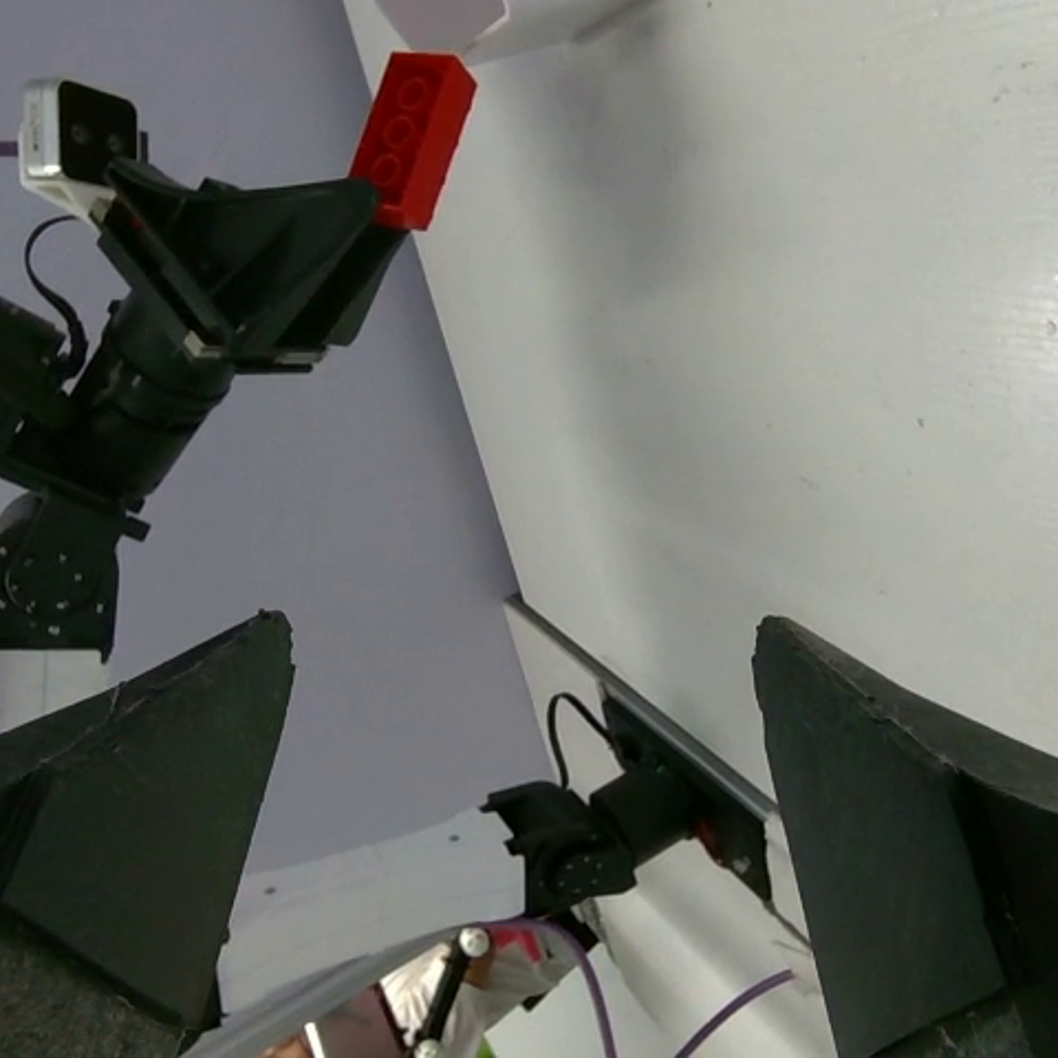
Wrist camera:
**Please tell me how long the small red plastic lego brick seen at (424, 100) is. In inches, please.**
2.6

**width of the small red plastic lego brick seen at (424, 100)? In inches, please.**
1.4

